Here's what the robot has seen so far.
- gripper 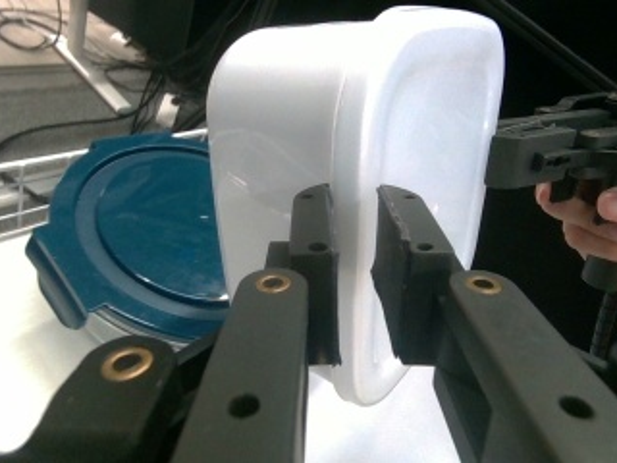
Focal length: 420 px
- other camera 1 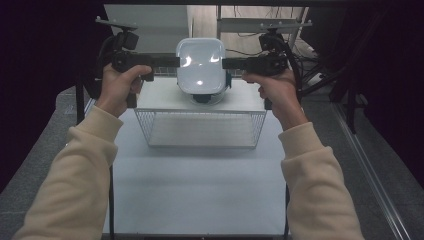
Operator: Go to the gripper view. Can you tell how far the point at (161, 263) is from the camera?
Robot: Roughly 20.9 centimetres
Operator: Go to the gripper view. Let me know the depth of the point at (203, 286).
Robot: Roughly 21.1 centimetres
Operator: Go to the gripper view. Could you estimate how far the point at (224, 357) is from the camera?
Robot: Roughly 6.0 centimetres
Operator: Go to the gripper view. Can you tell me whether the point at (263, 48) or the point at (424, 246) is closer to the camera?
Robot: The point at (424, 246)
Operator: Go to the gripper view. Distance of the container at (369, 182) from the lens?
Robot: Roughly 12.3 centimetres
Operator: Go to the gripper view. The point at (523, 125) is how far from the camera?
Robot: Roughly 20.1 centimetres
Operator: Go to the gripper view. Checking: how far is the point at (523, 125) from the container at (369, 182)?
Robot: Roughly 12.3 centimetres
